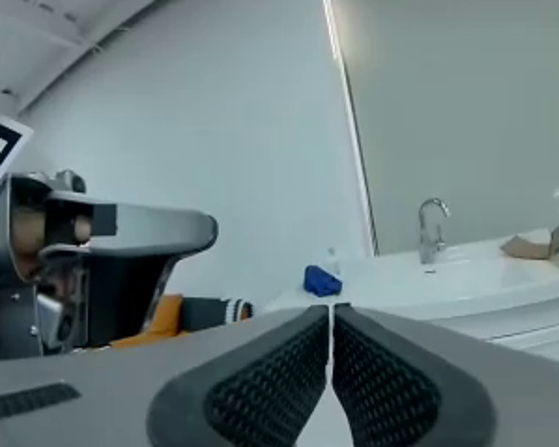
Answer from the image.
Prompt: Please report the distance between the lens and the spot at pixel (223, 105).
Response: 151 centimeters

Prompt: Please report the distance between the lens and the spot at pixel (410, 98).
Response: 120 centimeters

Prompt: Please report the distance between the lens and the spot at pixel (124, 111).
Response: 194 centimeters

Prompt: Please report the distance between the lens and the spot at pixel (313, 303).
Response: 93 centimeters

Prompt: Please report the distance between the lens and the spot at pixel (88, 55).
Response: 222 centimeters

Prompt: Please report the distance between the lens and the spot at pixel (219, 12).
Response: 149 centimeters

Prompt: Report the point-to-point distance between the spot at pixel (88, 55) and the spot at pixel (374, 2).
Response: 265 centimeters

